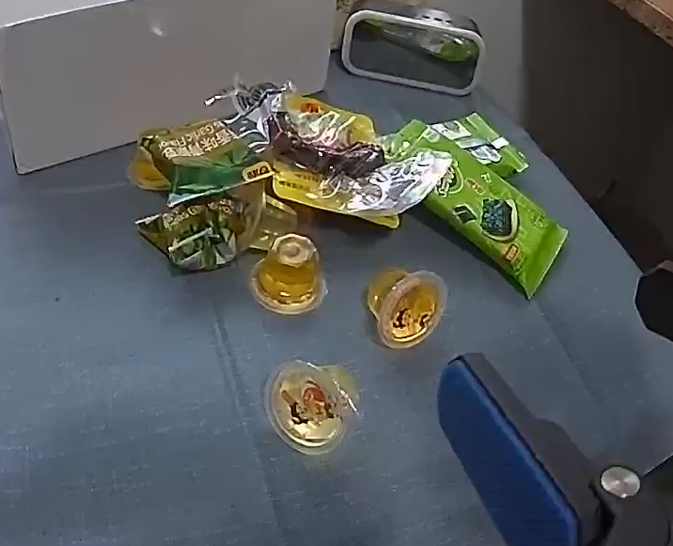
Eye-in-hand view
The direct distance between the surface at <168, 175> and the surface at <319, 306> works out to 0.120 m.
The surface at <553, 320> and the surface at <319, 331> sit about 0.160 m from each other.
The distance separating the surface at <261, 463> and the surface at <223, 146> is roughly 0.191 m.
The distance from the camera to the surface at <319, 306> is 0.346 m.
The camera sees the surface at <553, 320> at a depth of 0.369 m.
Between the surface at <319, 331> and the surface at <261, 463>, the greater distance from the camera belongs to the surface at <319, 331>.
